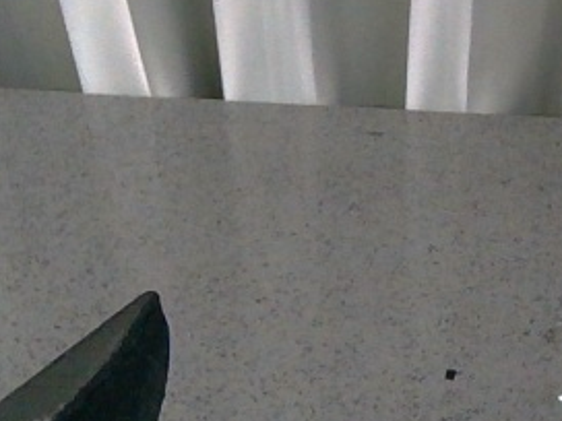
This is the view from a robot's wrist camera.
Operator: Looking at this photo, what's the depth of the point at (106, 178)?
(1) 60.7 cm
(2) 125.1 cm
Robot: (1)
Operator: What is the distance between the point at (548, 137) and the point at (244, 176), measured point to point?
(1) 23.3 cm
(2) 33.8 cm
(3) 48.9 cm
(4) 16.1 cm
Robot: (1)
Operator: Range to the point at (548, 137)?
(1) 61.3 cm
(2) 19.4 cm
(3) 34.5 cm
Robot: (1)
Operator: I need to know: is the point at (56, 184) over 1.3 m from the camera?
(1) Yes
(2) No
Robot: (2)
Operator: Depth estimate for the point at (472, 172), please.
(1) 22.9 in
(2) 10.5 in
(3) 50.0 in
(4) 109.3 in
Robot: (1)
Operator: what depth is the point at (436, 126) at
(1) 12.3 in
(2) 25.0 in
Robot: (2)
